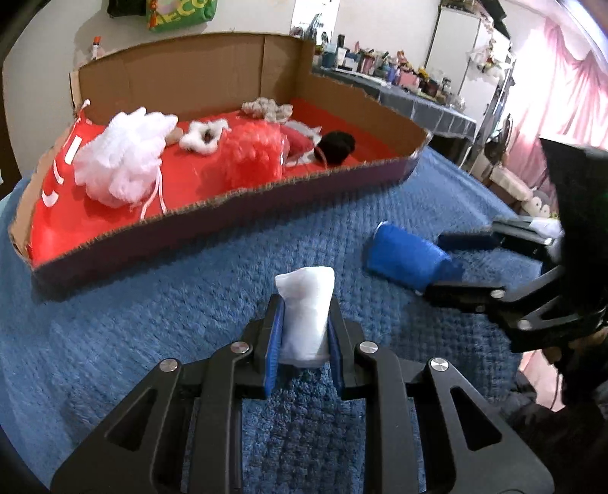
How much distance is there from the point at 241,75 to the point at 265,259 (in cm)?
30.9

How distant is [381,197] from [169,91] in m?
0.318

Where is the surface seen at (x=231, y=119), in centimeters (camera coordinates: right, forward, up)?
(-10.5, 30.9, 18.7)

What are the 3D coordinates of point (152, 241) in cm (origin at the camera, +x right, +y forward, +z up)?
(-8.8, 11.8, 0.1)

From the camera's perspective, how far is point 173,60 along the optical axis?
0.695ft

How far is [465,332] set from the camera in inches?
5.04

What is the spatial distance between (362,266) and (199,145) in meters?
0.198

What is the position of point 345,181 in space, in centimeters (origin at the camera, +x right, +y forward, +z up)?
(3.5, 18.0, 4.9)

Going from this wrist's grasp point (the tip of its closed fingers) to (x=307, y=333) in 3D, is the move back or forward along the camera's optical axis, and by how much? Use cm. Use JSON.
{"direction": "back", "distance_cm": 3.9}

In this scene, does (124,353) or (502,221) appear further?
(502,221)

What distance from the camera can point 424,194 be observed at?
9.59 inches

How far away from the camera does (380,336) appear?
4.93 inches

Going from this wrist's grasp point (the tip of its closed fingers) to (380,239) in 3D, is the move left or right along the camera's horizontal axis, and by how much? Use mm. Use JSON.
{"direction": "right", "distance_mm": 56}

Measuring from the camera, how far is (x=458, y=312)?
140 mm

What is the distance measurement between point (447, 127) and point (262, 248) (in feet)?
4.970

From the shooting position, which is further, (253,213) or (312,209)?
(312,209)

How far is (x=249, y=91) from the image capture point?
1.030 ft

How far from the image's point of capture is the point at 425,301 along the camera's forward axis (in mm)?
145

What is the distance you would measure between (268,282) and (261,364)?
0.073 m

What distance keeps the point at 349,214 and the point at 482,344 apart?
15.3cm

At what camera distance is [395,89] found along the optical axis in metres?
0.943

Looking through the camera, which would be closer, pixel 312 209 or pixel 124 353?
pixel 124 353

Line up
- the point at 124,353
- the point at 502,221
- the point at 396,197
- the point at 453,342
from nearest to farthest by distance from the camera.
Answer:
the point at 124,353
the point at 453,342
the point at 502,221
the point at 396,197

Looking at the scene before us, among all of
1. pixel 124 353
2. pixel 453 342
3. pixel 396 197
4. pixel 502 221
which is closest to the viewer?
pixel 124 353

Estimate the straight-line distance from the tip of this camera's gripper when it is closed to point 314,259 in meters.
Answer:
0.037

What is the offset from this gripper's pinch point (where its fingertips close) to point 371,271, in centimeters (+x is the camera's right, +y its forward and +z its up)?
(4.9, 2.7, 1.4)

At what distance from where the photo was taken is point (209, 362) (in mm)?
66
